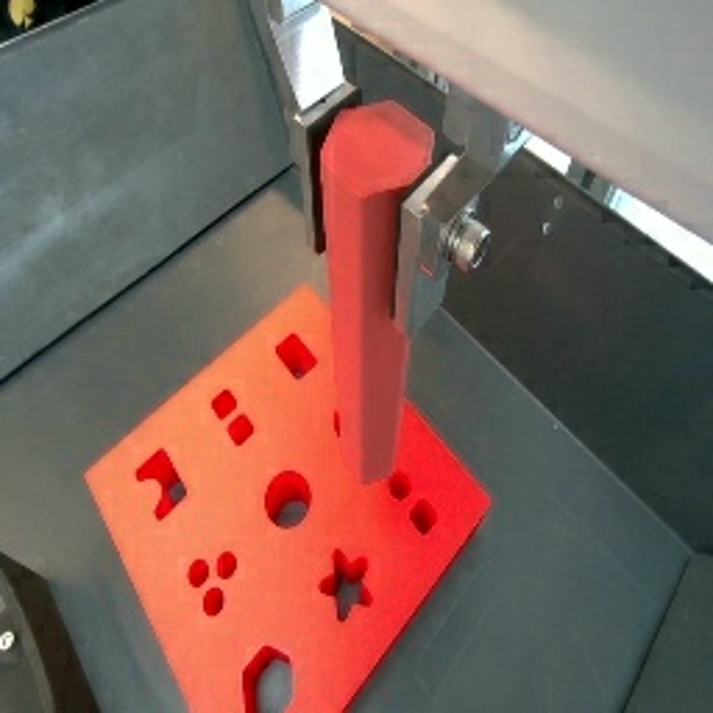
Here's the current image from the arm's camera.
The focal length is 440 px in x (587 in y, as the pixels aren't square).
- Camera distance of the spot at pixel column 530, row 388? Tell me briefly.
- Maybe 43.9 cm.
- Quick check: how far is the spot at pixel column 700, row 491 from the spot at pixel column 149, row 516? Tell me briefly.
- Just about 43.9 cm.
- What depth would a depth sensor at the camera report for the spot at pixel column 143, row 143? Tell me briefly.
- Approximately 47.1 cm.
